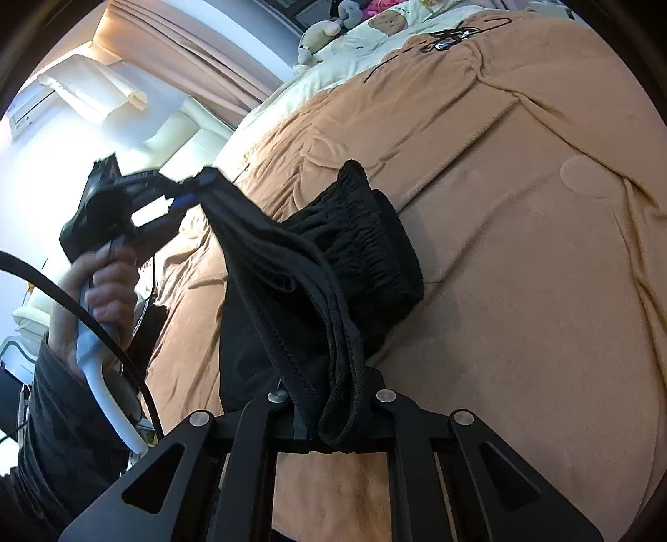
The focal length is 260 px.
Please report the distance between the lens and the tan bedspread at (521, 272). Answer: 0.15 metres.
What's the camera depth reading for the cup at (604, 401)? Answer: I'd need a view that shows the cup, and this one doesn't.
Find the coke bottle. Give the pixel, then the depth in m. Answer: The camera can't see the coke bottle from here.
In this picture, how far from the camera is the surface at (418, 364)? Answer: The depth is 0.16 metres.
I'd like the distance from the camera to the surface at (513, 99). Answer: About 0.20 metres.
